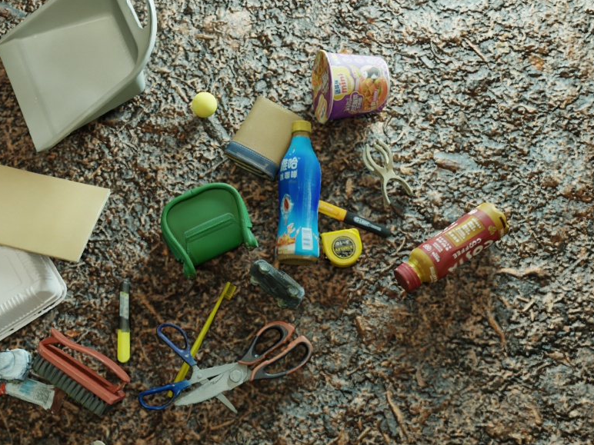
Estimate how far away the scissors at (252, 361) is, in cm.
101.9
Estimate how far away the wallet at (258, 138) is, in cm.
111.2
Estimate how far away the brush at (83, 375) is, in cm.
101.9
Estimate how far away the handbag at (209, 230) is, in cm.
106.0
